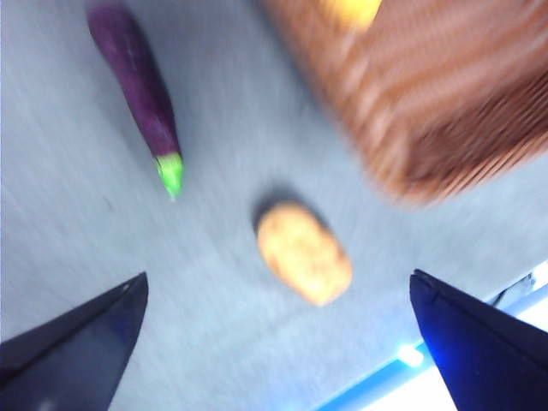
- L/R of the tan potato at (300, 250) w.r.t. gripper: right
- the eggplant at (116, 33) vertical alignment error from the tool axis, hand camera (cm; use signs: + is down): -9.1
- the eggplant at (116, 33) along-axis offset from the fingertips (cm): 22.2
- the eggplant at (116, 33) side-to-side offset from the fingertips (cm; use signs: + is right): -12.9
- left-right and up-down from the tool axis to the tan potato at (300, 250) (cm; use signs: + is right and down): [1.5, 6.8]
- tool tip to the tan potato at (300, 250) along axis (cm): 15.9
